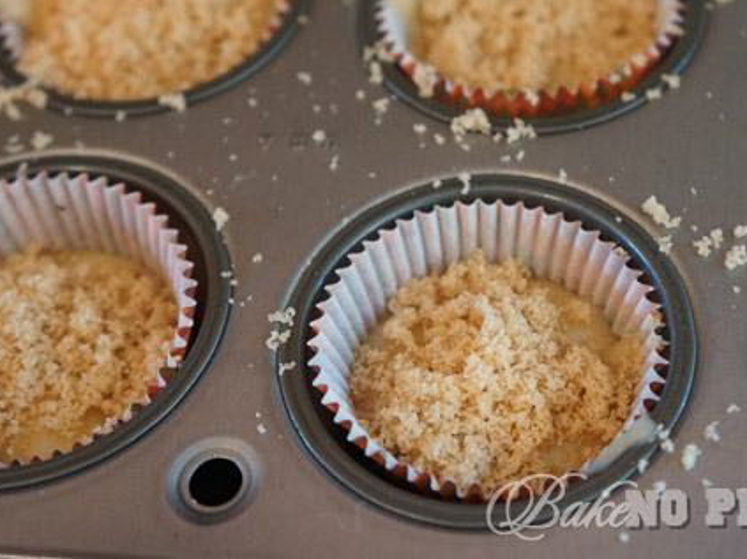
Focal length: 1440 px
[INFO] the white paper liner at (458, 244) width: 6.2 cm.
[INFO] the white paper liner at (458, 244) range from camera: 27.7 cm.
